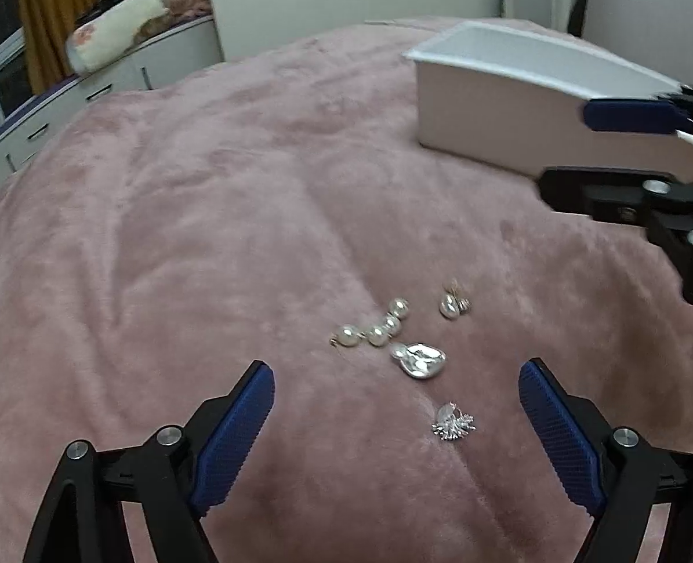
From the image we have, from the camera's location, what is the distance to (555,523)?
121 millimetres

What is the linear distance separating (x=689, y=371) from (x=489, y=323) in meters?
0.16

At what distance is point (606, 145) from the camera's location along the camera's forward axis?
0.676ft

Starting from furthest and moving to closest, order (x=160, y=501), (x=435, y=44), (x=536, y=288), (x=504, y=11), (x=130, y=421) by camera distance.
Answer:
(x=504, y=11) > (x=435, y=44) > (x=536, y=288) > (x=130, y=421) > (x=160, y=501)

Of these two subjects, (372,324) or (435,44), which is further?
(435,44)

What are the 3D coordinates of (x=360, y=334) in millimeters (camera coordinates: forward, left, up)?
(196, -7, -29)

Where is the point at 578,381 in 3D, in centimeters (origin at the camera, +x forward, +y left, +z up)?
(16.5, -13.0, -5.9)

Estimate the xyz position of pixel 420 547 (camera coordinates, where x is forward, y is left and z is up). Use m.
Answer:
(0.122, -0.028, -0.118)

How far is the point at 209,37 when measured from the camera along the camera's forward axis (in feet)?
3.56

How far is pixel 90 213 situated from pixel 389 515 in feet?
1.12

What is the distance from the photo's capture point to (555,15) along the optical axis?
1.19 metres

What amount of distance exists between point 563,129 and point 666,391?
0.688 ft

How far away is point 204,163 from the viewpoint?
308 millimetres

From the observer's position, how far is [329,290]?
0.22 metres

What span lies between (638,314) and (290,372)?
22.6 cm

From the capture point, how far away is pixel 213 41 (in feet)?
3.62

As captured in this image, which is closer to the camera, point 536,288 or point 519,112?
point 536,288

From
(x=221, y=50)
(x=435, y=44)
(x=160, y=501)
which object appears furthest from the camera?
(x=221, y=50)

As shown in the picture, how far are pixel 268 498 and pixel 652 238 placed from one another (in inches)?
7.01

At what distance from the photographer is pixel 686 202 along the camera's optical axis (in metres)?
0.06

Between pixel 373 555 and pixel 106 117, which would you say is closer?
pixel 373 555

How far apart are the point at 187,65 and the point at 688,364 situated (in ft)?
5.30

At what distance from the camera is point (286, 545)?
0.12 m
